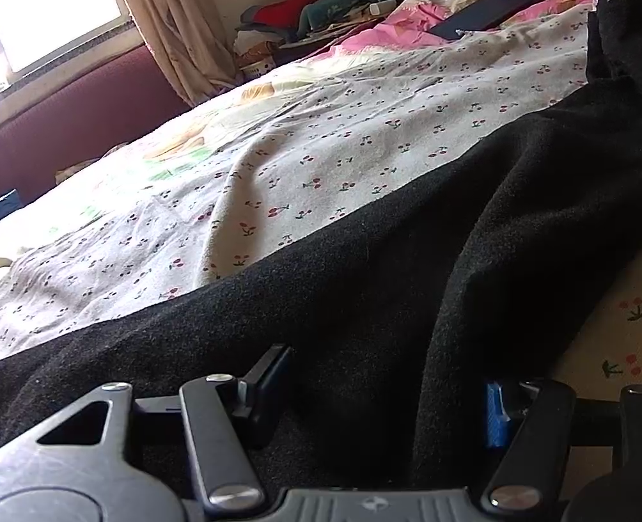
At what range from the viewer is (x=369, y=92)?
54.4 centimetres

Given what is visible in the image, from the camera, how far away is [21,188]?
172.0 centimetres

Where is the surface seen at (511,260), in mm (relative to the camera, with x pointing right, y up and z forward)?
(58, 0, 138)

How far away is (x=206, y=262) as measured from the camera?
0.946ft

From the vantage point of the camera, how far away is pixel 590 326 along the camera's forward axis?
147 millimetres

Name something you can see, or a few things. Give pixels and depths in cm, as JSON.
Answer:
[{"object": "cherry-print bed sheet", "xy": [370, 133], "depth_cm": 39.1}]

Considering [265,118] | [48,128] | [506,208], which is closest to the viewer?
[506,208]

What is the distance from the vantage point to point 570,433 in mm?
75

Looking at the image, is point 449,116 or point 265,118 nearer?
point 449,116

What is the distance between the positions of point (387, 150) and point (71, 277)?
30.7 cm

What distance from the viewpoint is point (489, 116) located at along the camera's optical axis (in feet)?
1.132

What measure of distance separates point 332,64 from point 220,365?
76.9 centimetres

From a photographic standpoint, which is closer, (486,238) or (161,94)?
(486,238)

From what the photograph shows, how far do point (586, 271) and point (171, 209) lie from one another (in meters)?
0.381

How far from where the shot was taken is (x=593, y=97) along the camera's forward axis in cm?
23.9

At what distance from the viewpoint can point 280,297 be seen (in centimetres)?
17.6

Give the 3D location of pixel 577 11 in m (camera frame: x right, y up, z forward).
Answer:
(0.335, 0.334, 0.504)

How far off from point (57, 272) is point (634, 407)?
0.477 metres
